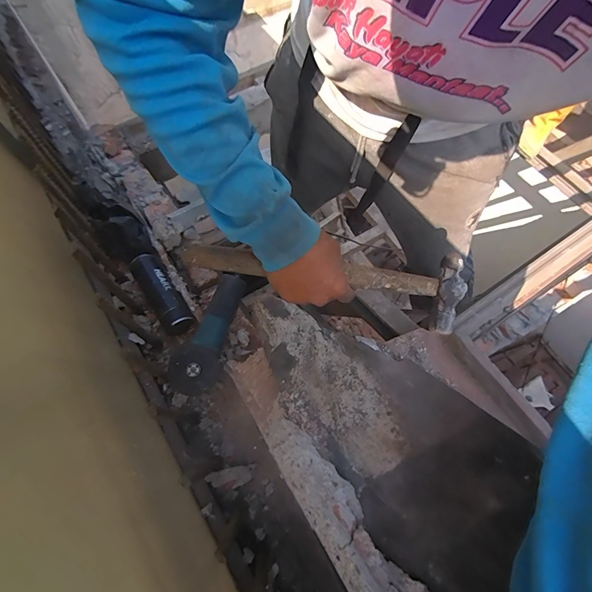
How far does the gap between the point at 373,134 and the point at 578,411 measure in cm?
46.1

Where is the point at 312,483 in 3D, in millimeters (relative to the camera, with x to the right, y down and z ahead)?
(18, 213, 383)

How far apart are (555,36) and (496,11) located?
0.05 metres

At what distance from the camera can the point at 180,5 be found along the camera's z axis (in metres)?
0.25

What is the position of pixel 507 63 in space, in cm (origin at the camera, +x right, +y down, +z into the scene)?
(16.9, -18.6, 27.1)

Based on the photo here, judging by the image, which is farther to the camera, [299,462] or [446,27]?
[299,462]

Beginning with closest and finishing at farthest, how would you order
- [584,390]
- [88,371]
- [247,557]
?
[584,390]
[247,557]
[88,371]

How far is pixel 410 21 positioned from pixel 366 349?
38.4 centimetres

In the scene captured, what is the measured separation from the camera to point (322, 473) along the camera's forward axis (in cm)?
39.8

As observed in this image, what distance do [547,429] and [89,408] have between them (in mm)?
860

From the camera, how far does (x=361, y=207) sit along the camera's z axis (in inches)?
25.61

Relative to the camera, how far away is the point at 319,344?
1.718 feet

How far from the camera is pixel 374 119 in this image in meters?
0.52

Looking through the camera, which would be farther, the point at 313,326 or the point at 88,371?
the point at 88,371

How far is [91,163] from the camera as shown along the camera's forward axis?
42.19 inches

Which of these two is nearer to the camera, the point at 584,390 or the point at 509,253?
the point at 584,390

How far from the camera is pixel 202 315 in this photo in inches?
32.70

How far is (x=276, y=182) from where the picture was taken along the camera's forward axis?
0.32 meters

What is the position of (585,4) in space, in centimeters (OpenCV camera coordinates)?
(18.6, -18.7, 21.7)

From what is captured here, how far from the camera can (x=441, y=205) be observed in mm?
591

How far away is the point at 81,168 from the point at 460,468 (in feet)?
3.99

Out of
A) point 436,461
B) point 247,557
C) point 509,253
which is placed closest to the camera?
point 436,461

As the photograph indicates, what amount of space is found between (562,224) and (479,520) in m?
2.38
